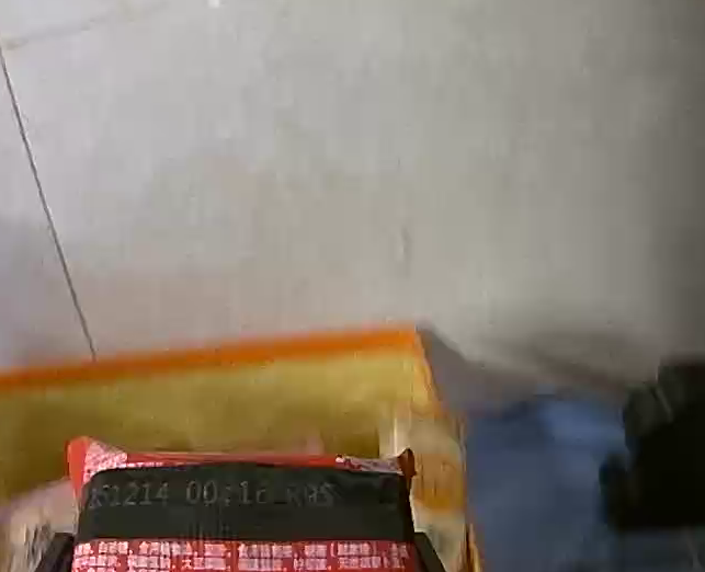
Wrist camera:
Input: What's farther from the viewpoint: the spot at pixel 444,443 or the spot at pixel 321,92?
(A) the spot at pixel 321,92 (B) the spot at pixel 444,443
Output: A
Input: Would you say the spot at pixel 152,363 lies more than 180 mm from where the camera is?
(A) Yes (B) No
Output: A
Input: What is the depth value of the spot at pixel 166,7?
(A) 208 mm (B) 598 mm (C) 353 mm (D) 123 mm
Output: C
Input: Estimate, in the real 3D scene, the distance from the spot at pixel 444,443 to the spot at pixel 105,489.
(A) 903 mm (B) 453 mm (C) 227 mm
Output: C
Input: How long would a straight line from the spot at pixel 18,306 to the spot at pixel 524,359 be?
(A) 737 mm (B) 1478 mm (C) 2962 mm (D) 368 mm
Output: D
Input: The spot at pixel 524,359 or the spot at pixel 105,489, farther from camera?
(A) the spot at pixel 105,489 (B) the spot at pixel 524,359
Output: B
